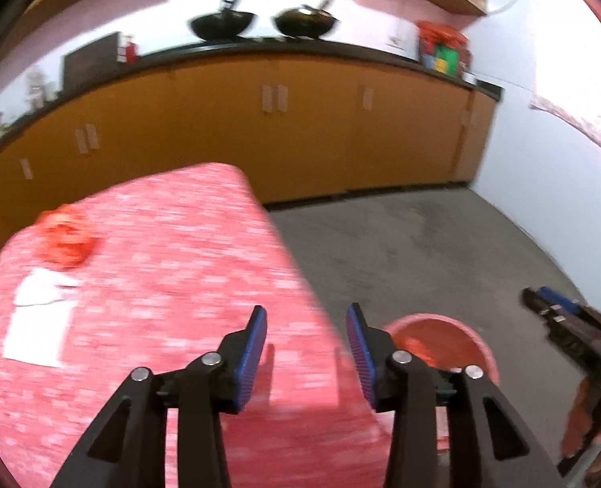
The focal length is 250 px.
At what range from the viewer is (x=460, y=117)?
1.09 meters

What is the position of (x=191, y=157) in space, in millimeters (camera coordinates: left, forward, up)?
(429, 858, 340)

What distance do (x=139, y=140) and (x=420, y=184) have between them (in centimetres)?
159.8

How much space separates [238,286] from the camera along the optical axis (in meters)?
0.21

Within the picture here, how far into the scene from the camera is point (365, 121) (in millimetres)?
991

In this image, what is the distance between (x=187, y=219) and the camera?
0.909 ft

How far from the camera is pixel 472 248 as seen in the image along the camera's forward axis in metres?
1.02

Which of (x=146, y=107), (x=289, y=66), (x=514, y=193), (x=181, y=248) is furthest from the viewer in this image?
(x=514, y=193)

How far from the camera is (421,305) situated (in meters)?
0.78

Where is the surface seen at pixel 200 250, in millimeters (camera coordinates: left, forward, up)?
(102, 238, -6)

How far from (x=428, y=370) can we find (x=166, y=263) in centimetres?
23.7

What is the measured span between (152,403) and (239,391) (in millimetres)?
30

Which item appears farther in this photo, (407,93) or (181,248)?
(407,93)

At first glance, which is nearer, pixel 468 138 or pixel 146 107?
pixel 146 107

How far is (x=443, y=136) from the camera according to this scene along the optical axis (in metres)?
1.16

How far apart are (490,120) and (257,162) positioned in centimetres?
157.2

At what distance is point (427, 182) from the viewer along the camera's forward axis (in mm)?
1365
